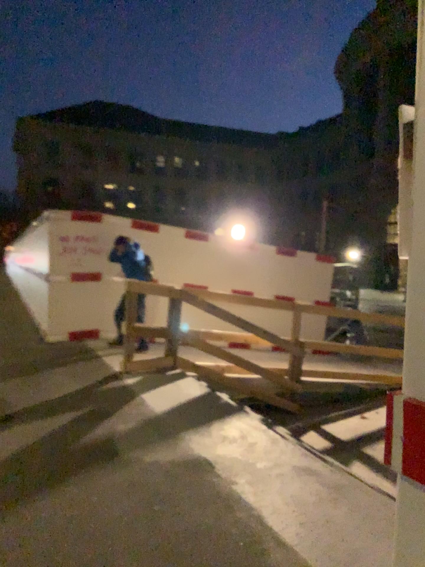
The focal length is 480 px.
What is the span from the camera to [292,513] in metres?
2.51

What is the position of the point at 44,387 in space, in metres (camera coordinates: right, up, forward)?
(-1.64, -1.08, 4.67)

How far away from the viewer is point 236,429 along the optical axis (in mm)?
3650

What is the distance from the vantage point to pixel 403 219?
933mm

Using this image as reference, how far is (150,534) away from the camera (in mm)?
2334

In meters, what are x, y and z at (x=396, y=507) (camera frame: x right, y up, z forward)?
(0.35, -0.44, 0.91)

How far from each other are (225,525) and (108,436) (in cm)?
143

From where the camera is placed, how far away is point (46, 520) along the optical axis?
2469 mm

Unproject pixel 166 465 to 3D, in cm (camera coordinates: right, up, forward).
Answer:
(-30, -121, 308)

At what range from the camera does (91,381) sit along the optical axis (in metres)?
4.93

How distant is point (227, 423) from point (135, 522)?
1462 mm

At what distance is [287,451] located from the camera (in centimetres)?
328

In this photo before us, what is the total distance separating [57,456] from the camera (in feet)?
10.6

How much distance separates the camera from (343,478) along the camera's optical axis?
2893 millimetres
